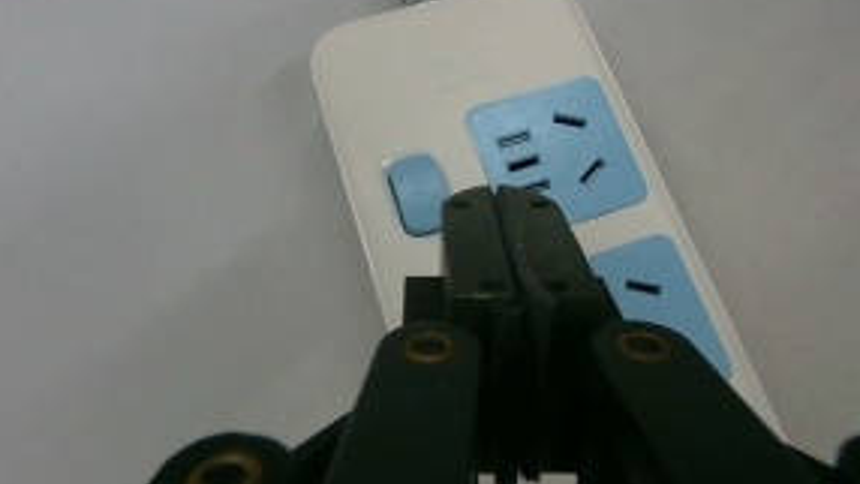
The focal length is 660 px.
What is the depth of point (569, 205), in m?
0.15
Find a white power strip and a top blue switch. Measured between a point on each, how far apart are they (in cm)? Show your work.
White power strip: pixel (470, 97), depth ≈ 15.9 cm
Top blue switch: pixel (416, 181), depth ≈ 15.0 cm
Difference in the image plane ≈ 2.4 cm
Depth difference = 15.9 − 15.0 = 0.9 cm
Total distance = √(difference in the image plane² + depth difference²) = √(2.4² + 0.9²) = 2.6 cm
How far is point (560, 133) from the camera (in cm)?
15.6
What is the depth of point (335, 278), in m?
0.17
